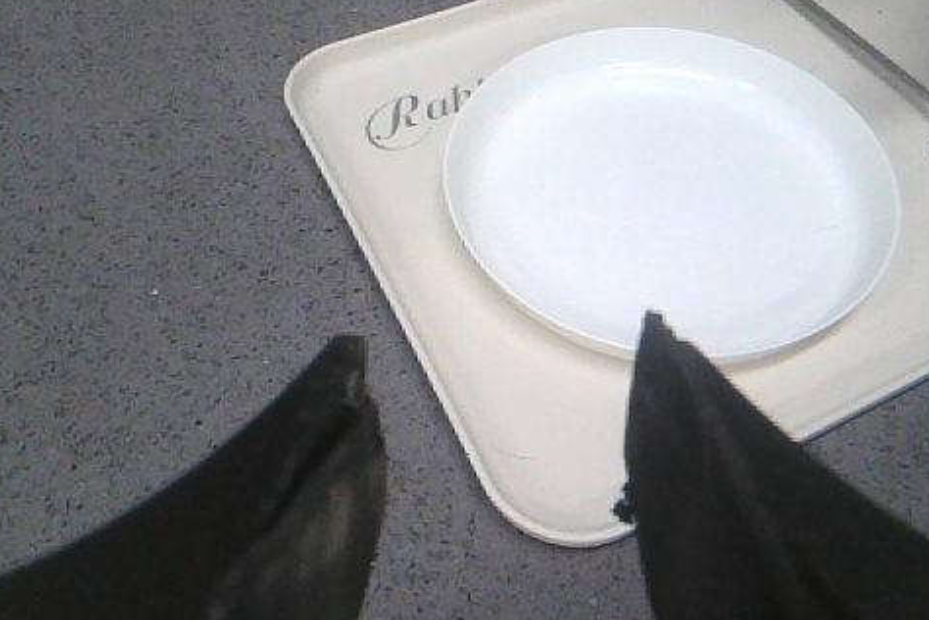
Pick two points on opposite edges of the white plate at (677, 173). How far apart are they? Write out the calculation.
Actual span ≈ 18.3 cm
Edge pixels: (445, 183), (897, 201)
Span in the image = √((897 - 445)² + (201 - 183)²) = 452 px
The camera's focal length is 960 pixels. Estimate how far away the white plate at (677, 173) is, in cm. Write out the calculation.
Distance from the camera = focal length · actual span / span in the image = 960 · 18.3 / 452 = 38.9 cm
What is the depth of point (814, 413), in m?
0.339
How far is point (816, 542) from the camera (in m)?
0.075
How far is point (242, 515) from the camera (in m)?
0.078
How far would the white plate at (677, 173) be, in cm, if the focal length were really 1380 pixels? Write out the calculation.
Distance from the camera = focal length · actual span / span in the image = 1380 · 18.3 / 452 = 55.9 cm
